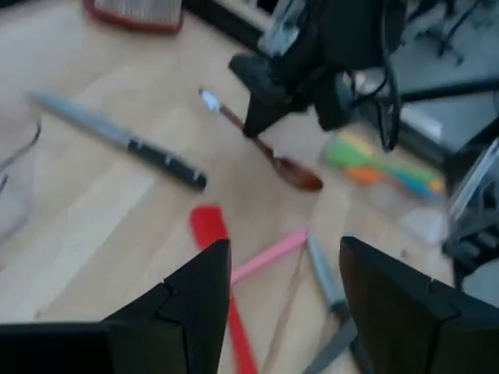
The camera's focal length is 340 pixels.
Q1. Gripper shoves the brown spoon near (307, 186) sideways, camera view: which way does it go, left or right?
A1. Right.

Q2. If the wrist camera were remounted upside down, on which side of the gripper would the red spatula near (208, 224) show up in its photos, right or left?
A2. Right.

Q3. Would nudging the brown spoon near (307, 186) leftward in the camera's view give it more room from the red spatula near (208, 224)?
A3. No.

